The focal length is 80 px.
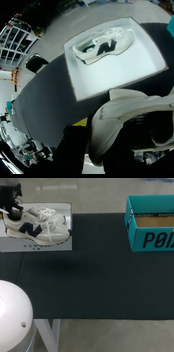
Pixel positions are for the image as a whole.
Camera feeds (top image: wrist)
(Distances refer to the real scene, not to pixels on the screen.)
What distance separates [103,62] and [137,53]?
179 millimetres

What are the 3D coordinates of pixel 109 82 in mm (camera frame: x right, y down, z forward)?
(100, -19, 335)

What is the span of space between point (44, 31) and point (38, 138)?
10.364 ft

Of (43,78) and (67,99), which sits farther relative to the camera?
(43,78)

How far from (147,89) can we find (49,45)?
242.3 centimetres

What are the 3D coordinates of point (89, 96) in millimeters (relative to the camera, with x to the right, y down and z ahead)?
(9, 33, 269)

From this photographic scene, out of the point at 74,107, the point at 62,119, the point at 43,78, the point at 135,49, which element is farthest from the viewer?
the point at 43,78

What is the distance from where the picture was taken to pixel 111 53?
316mm

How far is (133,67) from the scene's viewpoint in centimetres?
29.1

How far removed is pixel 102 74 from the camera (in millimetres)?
348

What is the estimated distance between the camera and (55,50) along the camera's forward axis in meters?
1.661

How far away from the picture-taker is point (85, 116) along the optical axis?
378mm

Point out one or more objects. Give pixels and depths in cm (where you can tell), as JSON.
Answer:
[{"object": "held sneaker", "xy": [141, 112]}, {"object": "white shoebox", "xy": [130, 72], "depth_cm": 29.8}]

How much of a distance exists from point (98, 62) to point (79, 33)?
0.568ft

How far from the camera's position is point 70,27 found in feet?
5.049

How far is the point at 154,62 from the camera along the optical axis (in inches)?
9.19

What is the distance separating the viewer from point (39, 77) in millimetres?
564

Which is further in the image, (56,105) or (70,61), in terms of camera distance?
(56,105)
